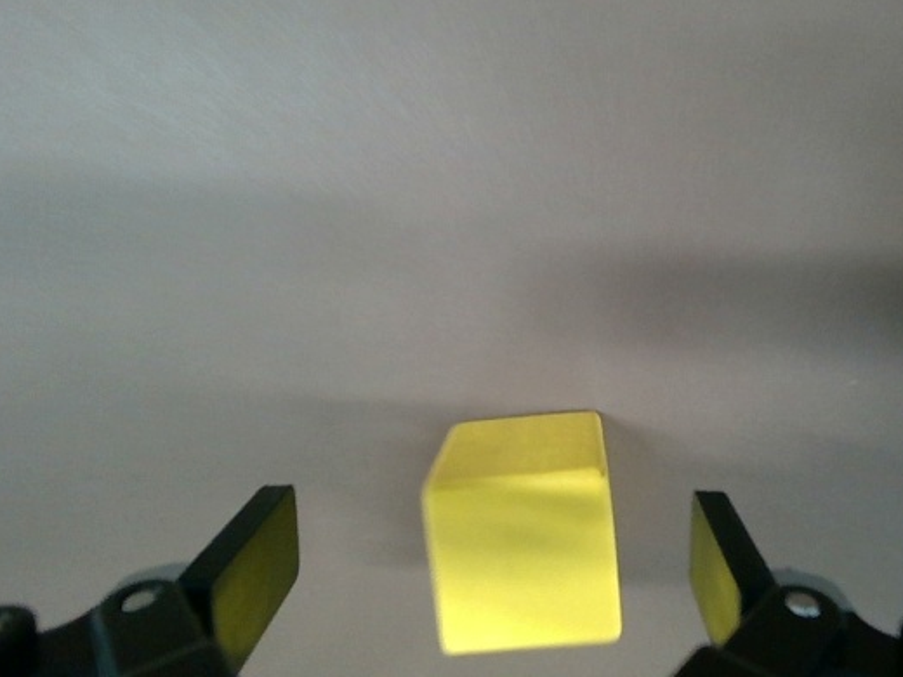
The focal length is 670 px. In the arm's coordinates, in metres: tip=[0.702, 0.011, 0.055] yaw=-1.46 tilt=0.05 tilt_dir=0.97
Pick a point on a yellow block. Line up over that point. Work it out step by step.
Yellow block: pixel (520, 556)
Going straight down, the gripper lands at: (506, 477)
Offset right in the image ≈ 0.003 m
Offset up in the image ≈ -0.021 m
Image right, in the arm's axes = (cos(yaw), sin(yaw)) = (cos(-1.46), sin(-1.46)) = (0.111, -0.994)
Image up, in the arm's axes = (-sin(yaw), cos(yaw)) = (0.994, 0.111)
Move = offset right × image right + offset up × image up = 0.003 × (0.111, -0.994) + (-0.021) × (0.994, 0.111) = (-0.021, -0.005) m
Target = tip + move = (0.702, 0.011) + (-0.021, -0.005) = (0.681, 0.006) m
Distance to move = √((-0.021)² + (-0.005)²) = 0.022 m
Lined up to begin with (within 0.02 m)? 0.022 ≥ 0.02, so no
